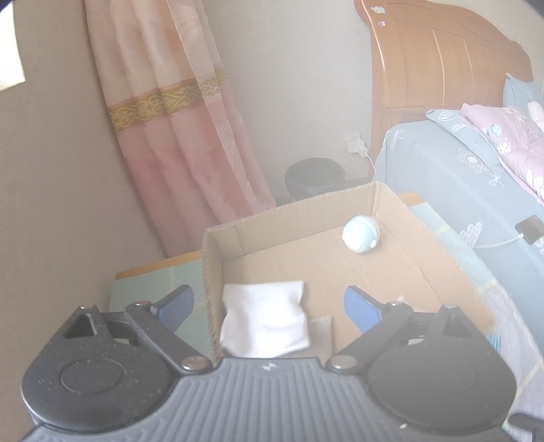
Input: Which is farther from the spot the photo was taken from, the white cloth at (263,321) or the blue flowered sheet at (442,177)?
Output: the blue flowered sheet
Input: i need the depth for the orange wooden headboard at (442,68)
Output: approx. 78.0 cm
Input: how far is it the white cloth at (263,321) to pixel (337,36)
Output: approx. 108.9 cm
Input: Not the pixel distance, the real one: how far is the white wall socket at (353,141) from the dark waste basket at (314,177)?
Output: approx. 27.8 cm
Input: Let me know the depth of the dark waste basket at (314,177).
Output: approx. 114.7 cm
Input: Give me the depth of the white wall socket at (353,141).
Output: approx. 113.9 cm
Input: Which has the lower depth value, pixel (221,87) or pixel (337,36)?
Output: pixel (221,87)
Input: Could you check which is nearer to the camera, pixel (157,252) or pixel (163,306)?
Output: pixel (163,306)
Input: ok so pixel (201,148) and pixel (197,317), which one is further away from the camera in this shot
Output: pixel (201,148)
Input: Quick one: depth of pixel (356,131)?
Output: approx. 111.9 cm
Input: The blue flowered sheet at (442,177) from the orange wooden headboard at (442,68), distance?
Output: approx. 61.7 cm
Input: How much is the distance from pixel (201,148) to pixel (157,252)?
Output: approx. 31.4 cm
